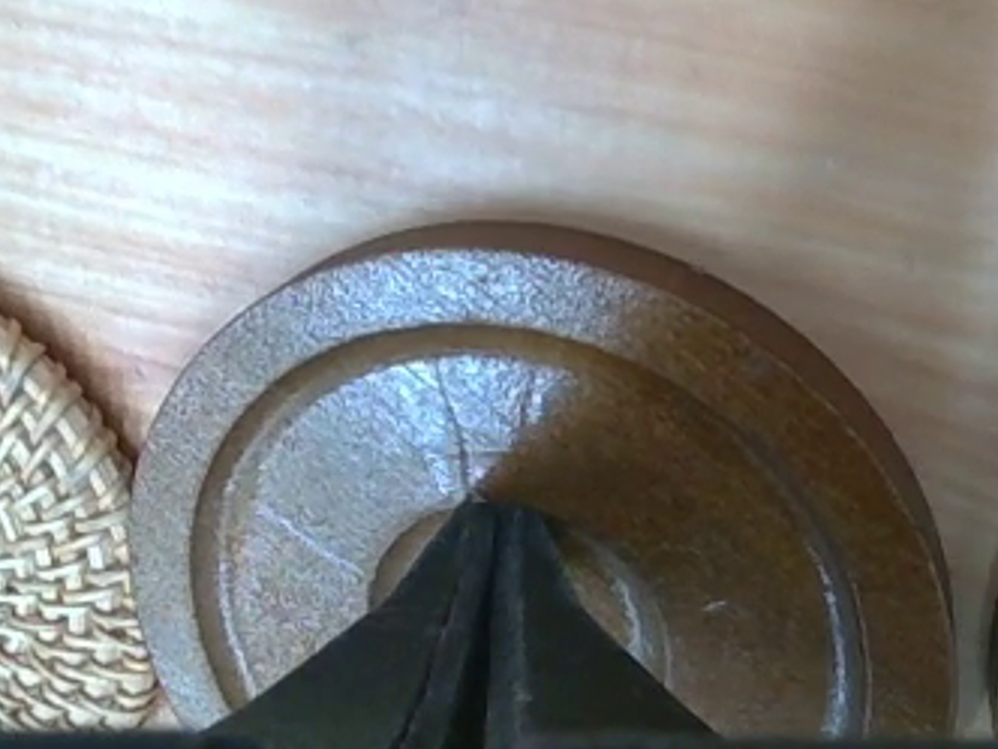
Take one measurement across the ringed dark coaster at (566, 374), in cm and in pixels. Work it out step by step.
Real size ≈ 9.9 cm
Opposite edges: (140, 469), (916, 485)
Apparent size = sqrt((916 - 140)^2 + (485 - 469)^2) = 776 px
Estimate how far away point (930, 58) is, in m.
0.119
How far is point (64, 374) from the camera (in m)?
0.163
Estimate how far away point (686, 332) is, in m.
0.130
